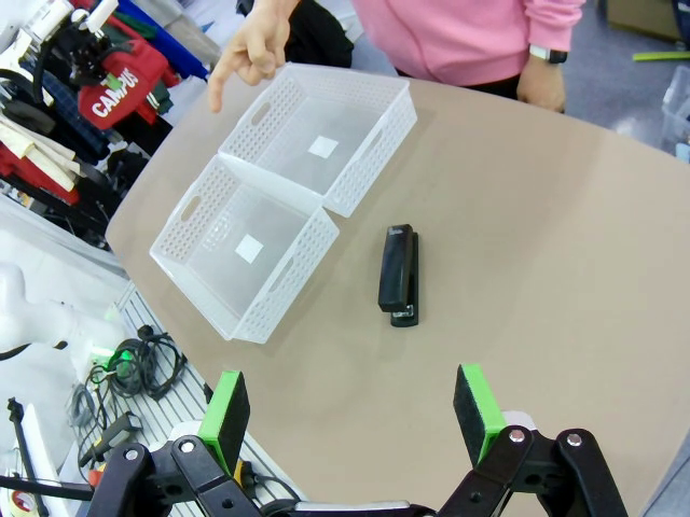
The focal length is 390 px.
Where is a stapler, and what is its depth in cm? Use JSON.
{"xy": [399, 275], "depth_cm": 42.1}
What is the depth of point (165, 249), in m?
0.645
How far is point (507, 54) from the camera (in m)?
0.515
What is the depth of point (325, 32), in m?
1.843
